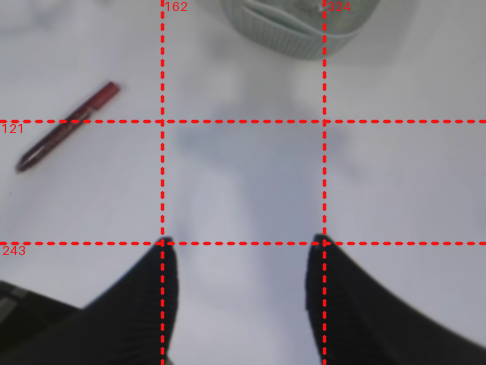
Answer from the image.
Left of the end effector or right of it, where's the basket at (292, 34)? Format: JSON {"result": "right"}
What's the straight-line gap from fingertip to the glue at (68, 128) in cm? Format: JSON {"result_cm": 31.9}
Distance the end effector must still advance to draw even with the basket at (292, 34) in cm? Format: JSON {"result_cm": 25.5}
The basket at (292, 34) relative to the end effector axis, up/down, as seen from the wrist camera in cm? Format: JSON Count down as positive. {"down_cm": -4.3}
